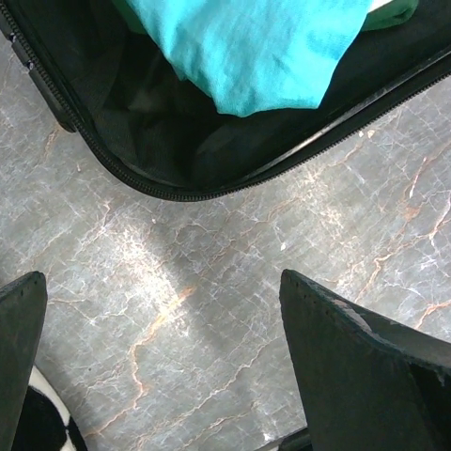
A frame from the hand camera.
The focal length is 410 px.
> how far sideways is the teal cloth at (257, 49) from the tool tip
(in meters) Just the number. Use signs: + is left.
-0.046
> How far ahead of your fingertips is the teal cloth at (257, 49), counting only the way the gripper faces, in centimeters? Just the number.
10.6
